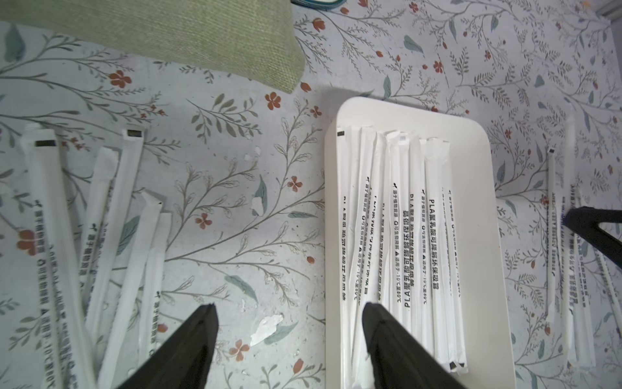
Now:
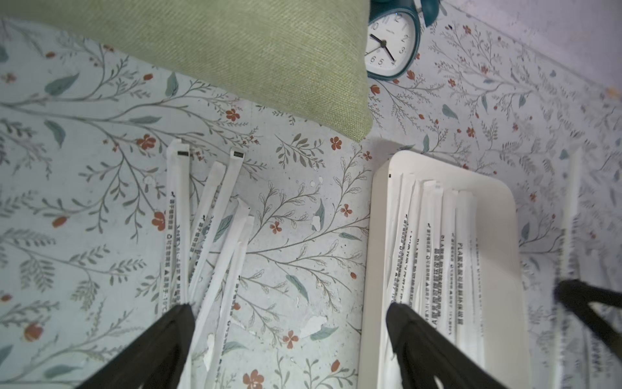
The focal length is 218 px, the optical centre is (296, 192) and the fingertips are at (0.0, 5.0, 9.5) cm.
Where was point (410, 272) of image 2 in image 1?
[377, 243]
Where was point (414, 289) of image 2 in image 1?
[383, 262]
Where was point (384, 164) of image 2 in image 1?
[334, 118]
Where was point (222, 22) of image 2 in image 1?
out of view
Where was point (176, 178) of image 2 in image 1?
[39, 180]
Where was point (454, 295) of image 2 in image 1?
[428, 259]
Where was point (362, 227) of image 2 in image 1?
[317, 201]
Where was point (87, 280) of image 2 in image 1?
out of view
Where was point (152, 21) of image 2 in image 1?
out of view
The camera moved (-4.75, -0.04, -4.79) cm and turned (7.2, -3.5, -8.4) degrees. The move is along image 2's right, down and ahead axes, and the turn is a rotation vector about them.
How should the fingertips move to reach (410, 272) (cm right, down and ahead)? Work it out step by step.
Same point in image 1: (377, 243)
Lens distortion: small
With the camera's turn undone = (377, 243) rotated by (-7.2, 3.5, 8.4) degrees = (385, 288)
Parallax in x = 385 − 410 = -25 px
Pixels from centre = 385 − 296 = 89 px
Depth = (focal length × move right − pixels from centre × move ahead) / parallax = (218 × (-4.75) − 89 × (-4.79)) / (-25) = (-1035.5 − (-426.31)) / (-25) = -609.19 / (-25) = 24.4 cm
Right of the camera ≈ 12.9 cm
Down from the camera ≈ 8.3 cm
Offset = (right, down, depth) − fingertips = (12.9, 8.3, 24.4) − (0.0, 5.0, 9.5) = (12.9, 3.3, 14.9) cm
Between the fingers? no
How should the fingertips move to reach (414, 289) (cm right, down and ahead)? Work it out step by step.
Same point in image 1: (383, 262)
Lens distortion: small
With the camera's turn undone = (383, 262) rotated by (-7.2, 3.5, 8.4) degrees = (390, 310)
Parallax in x = 390 − 414 = -24 px
Pixels from centre = 390 − 296 = 94 px
Depth = (focal length × move right − pixels from centre × move ahead) / parallax = (218 × (-4.75) − 94 × (-4.79)) / (-24) = (-1035.5 − (-450.26)) / (-24) = -585.24 / (-24) = 24.4 cm
Right of the camera ≈ 13.3 cm
Down from the camera ≈ 10.2 cm
Offset = (right, down, depth) − fingertips = (13.3, 10.2, 24.4) − (0.0, 5.0, 9.5) = (13.3, 5.2, 14.9) cm
Between the fingers? no
